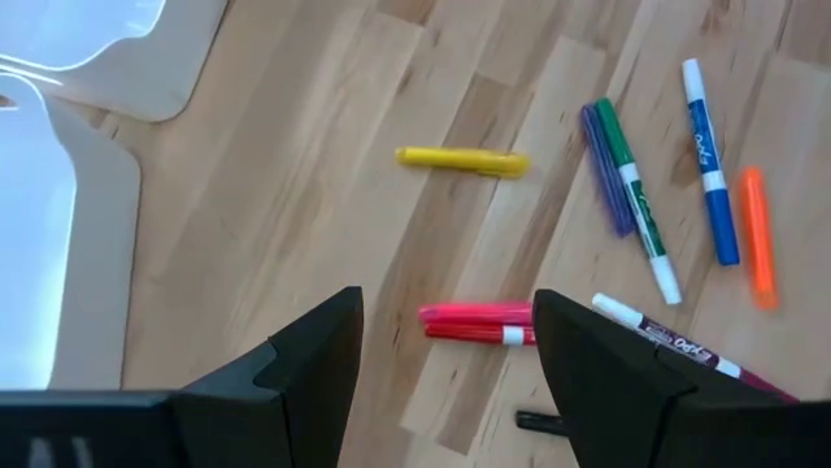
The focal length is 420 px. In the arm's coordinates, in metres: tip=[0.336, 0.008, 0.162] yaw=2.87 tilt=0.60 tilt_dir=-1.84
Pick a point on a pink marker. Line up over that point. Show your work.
Pink marker: pixel (503, 312)
Spot straight below the gripper: (436, 331)
Error right in the picture ≈ 0.041 m
Error up in the picture ≈ 0.010 m
Picture right, in the arm's axes = (cos(yaw), sin(yaw)) = (cos(2.87), sin(2.87)) = (-0.963, 0.268)
Picture up, in the arm's axes = (-sin(yaw), cos(yaw)) = (-0.268, -0.963)
Move = error right * picture right + error up * picture up = 0.041 * (-0.963, 0.268) + 0.010 * (-0.268, -0.963) = (-0.042, 0.001) m
Goal = tip + move = (0.336, 0.008) + (-0.042, 0.001) = (0.294, 0.009) m
Distance to move = sqrt((-0.042)^2 + 0.001^2) = 0.042 m
Lined up before the move (within 0.02 m)? 0.042 >= 0.02, so no
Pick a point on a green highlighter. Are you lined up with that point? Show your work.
Green highlighter: pixel (621, 154)
Spot straight below the gripper: (436, 331)
Error right in the picture ≈ 0.118 m
Error up in the picture ≈ 0.108 m
Picture right, in the arm's axes = (cos(yaw), sin(yaw)) = (cos(2.87), sin(2.87)) = (-0.963, 0.268)
Picture up, in the arm's axes = (-sin(yaw), cos(yaw)) = (-0.268, -0.963)
Move = error right * picture right + error up * picture up = 0.118 * (-0.963, 0.268) + 0.108 * (-0.268, -0.963) = (-0.143, -0.072) m
Goal = tip + move = (0.336, 0.008) + (-0.143, -0.072) = (0.193, -0.064) m
Distance to move = sqrt((-0.143)^2 + (-0.072)^2) = 0.160 m
Lined up (within 0.02 m)? 0.160 >= 0.02, so no
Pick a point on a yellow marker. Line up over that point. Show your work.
Yellow marker: pixel (491, 163)
Spot straight below the gripper: (436, 331)
Error right in the picture ≈ 0.037 m
Error up in the picture ≈ 0.104 m
Picture right, in the arm's axes = (cos(yaw), sin(yaw)) = (cos(2.87), sin(2.87)) = (-0.963, 0.268)
Picture up, in the arm's axes = (-sin(yaw), cos(yaw)) = (-0.268, -0.963)
Move = error right * picture right + error up * picture up = 0.037 * (-0.963, 0.268) + 0.104 * (-0.268, -0.963) = (-0.064, -0.090) m
Goal = tip + move = (0.336, 0.008) + (-0.064, -0.090) = (0.272, -0.082) m
Distance to move = sqrt((-0.064)^2 + (-0.090)^2) = 0.110 m
Lined up before the move (within 0.02 m)? 0.110 >= 0.02, so no
